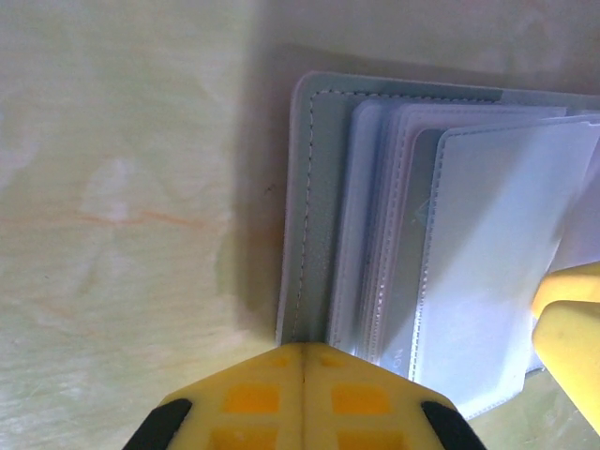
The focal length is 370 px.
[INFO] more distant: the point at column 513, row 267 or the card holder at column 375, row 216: point at column 513, row 267
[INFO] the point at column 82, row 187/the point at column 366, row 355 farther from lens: point at column 366, row 355
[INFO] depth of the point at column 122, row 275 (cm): 7
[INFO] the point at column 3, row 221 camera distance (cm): 6
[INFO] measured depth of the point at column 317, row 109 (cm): 7
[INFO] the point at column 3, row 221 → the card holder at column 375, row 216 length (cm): 7
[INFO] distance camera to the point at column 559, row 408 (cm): 18
